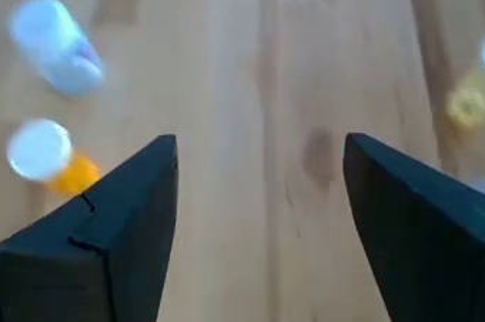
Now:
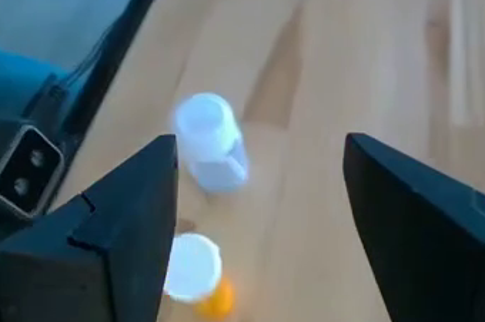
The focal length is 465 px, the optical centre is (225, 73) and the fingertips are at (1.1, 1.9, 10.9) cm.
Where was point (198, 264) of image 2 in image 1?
[45, 145]
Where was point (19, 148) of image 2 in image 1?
out of view
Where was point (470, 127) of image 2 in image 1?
[294, 7]
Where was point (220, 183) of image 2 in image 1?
[78, 85]
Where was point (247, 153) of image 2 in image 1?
[99, 54]
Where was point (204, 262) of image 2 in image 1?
[52, 144]
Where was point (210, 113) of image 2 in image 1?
[46, 16]
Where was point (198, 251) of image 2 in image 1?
[47, 135]
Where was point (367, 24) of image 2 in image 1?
out of view
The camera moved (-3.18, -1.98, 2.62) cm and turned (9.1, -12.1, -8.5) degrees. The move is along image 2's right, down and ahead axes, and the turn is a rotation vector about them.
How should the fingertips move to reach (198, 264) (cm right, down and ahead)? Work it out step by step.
Same point in image 1: (45, 145)
Lens distortion: small
With the camera's turn undone = (45, 145) rotated by (-9.1, 12.1, 8.5) degrees = (133, 196)
Shift in y = 196 - 264 = -68 px
Pixels from centre = 196 - 73 = 123 px
Depth = (focal length * move down - pixels from centre * move ahead) / shift = (465 * (-1.98) - 123 * 2.62) / (-68) = (-920.7 - 322.26) / (-68) = -1242.96 / (-68) = 18.3 cm
Right of the camera = (x - centre x) * depth / focal length = (198 - 225) * 18.3 / 465 = -1.1 cm
Down from the camera = (y - centre y) * depth / focal length = (264 - 73) * 18.3 / 465 = 7.5 cm
Offset = (right, down, depth) - fingertips = (-1.1, 7.5, 18.3) - (1.1, 1.9, 10.9) = (-2.2, 5.6, 7.4) cm
Would the fingertips close on that exact spot? no
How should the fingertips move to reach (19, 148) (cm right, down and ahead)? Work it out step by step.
Same point in image 1: out of view, so can't triangulate
Estimated depth: about 25.8 cm
Right of the camera = (x - centre x) * depth / focal length = (19 - 225) * 25.8 / 465 = -11.4 cm
Down from the camera = (y - centre y) * depth / focal length = (148 - 73) * 25.8 / 465 = 4.2 cm
Offset = (right, down, depth) - fingertips = (-11.4, 4.2, 25.8) - (1.1, 1.9, 10.9) = (-12.5, 2.3, 14.9) cm
Would the fingertips close on that exact spot? no
